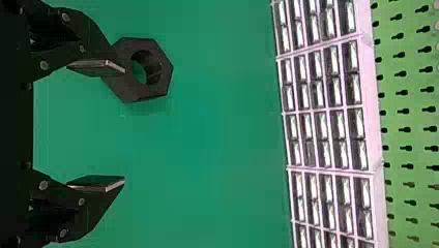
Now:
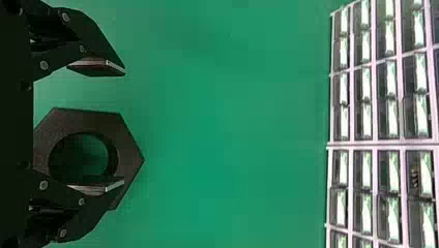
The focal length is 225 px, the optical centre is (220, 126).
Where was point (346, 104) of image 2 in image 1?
[285, 25]
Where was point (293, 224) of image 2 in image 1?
[261, 113]
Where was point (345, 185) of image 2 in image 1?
[291, 82]
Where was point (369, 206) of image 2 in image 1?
[306, 91]
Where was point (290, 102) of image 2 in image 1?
[246, 28]
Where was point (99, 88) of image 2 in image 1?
[126, 28]
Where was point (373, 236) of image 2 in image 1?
[310, 109]
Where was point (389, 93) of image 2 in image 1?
[311, 11]
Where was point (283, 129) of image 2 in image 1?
[244, 49]
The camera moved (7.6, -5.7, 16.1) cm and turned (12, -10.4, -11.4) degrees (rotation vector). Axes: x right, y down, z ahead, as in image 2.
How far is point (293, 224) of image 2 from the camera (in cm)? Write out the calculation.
In image 1: (261, 113)
Lens distortion: small
Corrected for the turn = (261, 113) rotated by (-12, 10.4, 11.4) degrees = (303, 174)
Parallax in y = 174 - 224 = -50 px
Pixels from centre = 174 - 126 = 48 px
Depth = (focal length * move down - pixels from centre * move ahead) / parallax = (225 * (-5.7) - 48 * 16.1) / (-50) = (-1282.5 - 772.8) / (-50) = -2055.3 / (-50) = 41.1 cm
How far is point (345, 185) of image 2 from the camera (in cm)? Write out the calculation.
In image 1: (291, 82)
Lens distortion: small
Corrected for the turn = (291, 82) rotated by (-12, 10.4, 11.4) degrees = (341, 148)
Parallax in y = 148 - 185 = -37 px
Pixels from centre = 148 - 126 = 22 px
Depth = (focal length * move down - pixels from centre * move ahead) / parallax = (225 * (-5.7) - 22 * 16.1) / (-37) = (-1282.5 - 354.2) / (-37) = -1636.7 / (-37) = 44.2 cm
